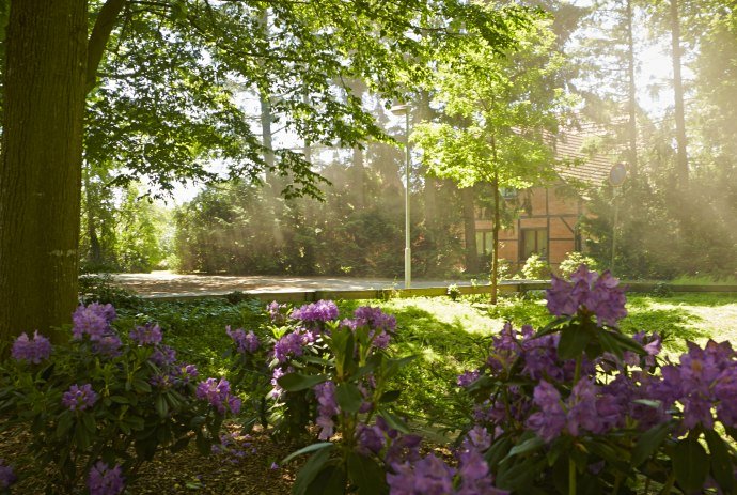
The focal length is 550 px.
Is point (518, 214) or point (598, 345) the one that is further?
point (518, 214)

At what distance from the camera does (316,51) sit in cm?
840

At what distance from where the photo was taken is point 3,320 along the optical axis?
3.82 metres

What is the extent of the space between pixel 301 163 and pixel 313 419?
615 centimetres

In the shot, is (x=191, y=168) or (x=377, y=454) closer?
(x=377, y=454)

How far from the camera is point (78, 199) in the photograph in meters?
4.14

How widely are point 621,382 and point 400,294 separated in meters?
12.0

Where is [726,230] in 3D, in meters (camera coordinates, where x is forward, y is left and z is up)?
(20.34, -13.32, 0.64)

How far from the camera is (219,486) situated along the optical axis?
2.75m

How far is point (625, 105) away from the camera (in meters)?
26.7

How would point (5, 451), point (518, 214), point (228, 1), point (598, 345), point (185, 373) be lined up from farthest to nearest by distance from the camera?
point (518, 214), point (228, 1), point (5, 451), point (185, 373), point (598, 345)

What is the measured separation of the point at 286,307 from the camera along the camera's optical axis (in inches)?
129

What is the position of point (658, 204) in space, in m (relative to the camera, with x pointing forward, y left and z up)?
(22.28, -11.81, 1.74)

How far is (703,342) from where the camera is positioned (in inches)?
314

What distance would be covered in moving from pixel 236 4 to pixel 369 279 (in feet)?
47.2

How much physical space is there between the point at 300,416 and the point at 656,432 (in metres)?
1.80

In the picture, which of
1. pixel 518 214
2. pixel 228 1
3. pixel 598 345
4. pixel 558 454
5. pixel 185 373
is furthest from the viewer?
pixel 518 214

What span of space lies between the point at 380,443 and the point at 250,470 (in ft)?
6.37

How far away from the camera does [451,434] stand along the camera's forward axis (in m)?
3.54

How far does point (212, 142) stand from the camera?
946 centimetres

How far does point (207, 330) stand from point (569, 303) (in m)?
7.49

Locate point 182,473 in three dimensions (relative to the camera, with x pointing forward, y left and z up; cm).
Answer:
(288, 98, -119)
